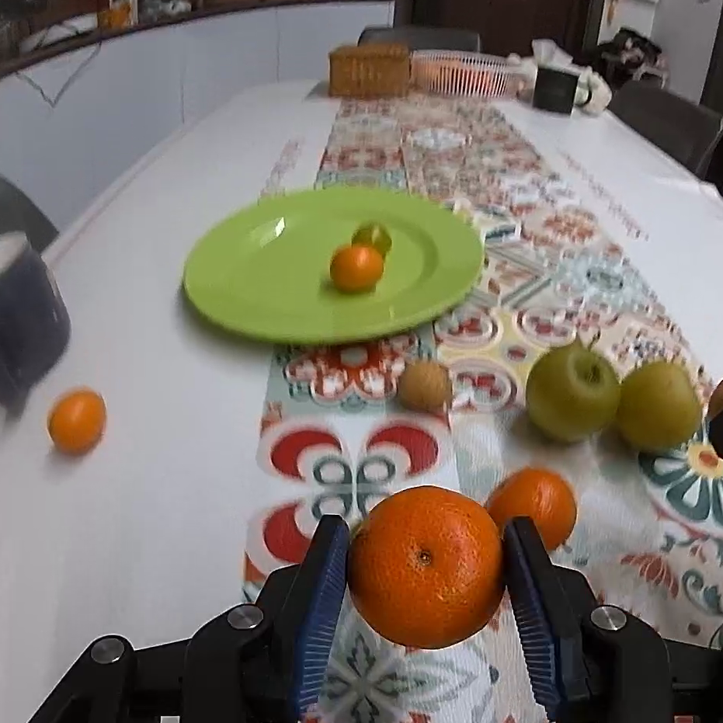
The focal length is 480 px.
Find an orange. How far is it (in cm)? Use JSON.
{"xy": [424, 554], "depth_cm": 9.9}
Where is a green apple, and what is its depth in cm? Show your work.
Location: (571, 386)
Edges: (549, 352), (593, 432)
Size in the image = √((593 - 549)² + (432 - 352)²) = 91 px
True size ≈ 4.5 cm
Distance from the camera = focal length · true size / size in the image = 480 · 4.5 / 91 = 23.7 cm
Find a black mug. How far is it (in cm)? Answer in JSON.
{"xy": [19, 337], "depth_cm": 22.0}
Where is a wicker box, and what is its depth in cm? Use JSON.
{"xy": [363, 71], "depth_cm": 73.8}
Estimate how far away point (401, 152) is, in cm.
53.9
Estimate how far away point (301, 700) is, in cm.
6.3
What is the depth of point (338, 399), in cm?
25.7
